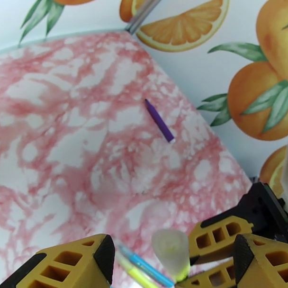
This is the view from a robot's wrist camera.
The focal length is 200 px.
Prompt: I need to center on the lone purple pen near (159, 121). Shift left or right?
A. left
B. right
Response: A

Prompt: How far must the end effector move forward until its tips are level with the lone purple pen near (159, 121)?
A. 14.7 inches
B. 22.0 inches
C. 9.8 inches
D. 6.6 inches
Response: A

